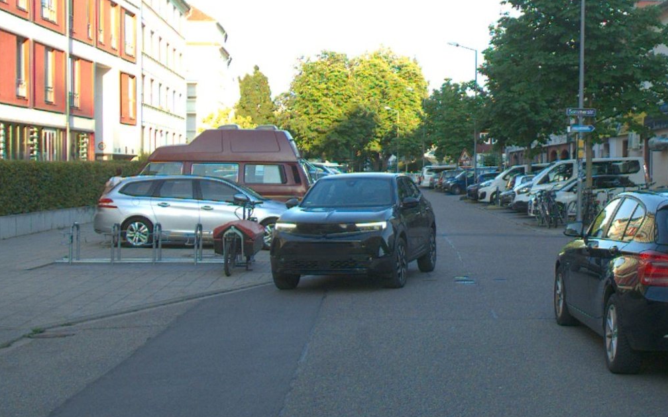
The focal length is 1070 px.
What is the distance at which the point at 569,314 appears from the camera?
35.7ft

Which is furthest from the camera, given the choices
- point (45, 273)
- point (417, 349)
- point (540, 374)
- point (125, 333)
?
point (45, 273)

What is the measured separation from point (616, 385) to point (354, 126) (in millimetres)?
72136

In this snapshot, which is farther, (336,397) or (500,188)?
(500,188)

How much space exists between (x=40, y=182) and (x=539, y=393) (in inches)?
828

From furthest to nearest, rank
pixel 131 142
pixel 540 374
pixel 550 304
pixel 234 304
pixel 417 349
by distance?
pixel 131 142 > pixel 234 304 > pixel 550 304 > pixel 417 349 > pixel 540 374

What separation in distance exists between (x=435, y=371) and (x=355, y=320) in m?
3.11

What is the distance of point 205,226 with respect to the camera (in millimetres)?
22172

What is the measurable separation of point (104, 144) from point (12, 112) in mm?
15509

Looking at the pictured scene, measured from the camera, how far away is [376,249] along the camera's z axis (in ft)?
46.5

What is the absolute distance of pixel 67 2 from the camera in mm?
51482

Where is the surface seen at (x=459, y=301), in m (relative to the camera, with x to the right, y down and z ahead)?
(1.53, 1.08, 12.98)

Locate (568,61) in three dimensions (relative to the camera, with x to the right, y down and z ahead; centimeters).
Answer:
(700, -418, 3140)

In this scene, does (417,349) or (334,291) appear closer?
(417,349)

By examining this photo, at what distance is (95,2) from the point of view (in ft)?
184

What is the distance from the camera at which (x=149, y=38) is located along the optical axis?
228 ft

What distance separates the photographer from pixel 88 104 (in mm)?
54990

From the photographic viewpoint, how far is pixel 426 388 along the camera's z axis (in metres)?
7.75

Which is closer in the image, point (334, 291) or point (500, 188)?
point (334, 291)

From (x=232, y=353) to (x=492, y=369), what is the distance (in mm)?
2445

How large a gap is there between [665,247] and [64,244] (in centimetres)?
1739

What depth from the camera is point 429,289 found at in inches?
563

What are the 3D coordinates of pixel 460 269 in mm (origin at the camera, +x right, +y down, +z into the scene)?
(2043, 937, 17149)
